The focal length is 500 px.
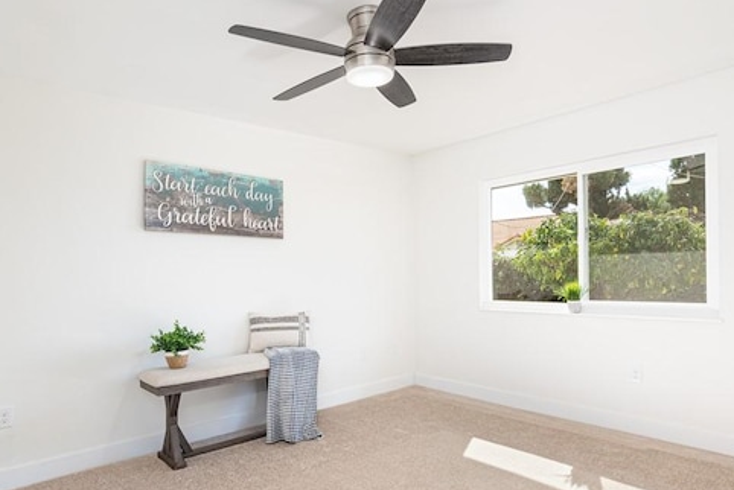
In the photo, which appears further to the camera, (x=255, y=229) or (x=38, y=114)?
(x=255, y=229)

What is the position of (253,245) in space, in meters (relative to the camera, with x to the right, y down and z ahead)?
(-0.90, 0.01, 3.97)

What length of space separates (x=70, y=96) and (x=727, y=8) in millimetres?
3631

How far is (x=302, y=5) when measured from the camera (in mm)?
2312

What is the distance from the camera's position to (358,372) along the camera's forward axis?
4616 mm

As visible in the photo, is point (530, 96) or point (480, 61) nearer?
point (480, 61)

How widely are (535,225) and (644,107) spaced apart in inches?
47.7

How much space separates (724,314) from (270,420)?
3.03m

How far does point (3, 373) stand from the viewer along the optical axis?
282cm

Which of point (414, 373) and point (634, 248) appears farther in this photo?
point (414, 373)

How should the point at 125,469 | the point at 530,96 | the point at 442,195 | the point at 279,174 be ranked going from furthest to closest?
the point at 442,195 > the point at 279,174 > the point at 530,96 > the point at 125,469

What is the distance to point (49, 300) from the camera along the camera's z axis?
9.84ft

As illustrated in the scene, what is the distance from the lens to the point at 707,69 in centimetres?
313

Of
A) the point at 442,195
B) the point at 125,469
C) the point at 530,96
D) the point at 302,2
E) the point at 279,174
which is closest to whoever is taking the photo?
the point at 302,2

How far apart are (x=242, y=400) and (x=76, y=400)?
3.68 ft

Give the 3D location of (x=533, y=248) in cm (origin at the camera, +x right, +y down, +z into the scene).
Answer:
(143, 4, 429)

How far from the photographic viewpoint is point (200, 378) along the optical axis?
3.08 m

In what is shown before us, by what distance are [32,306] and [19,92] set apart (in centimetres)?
127

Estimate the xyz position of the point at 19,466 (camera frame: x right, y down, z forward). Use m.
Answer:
(-2.00, 1.28, 2.80)

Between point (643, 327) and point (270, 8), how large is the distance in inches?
123

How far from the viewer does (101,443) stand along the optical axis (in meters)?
3.12

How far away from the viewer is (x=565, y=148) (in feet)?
13.0

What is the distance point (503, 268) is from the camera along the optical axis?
451cm
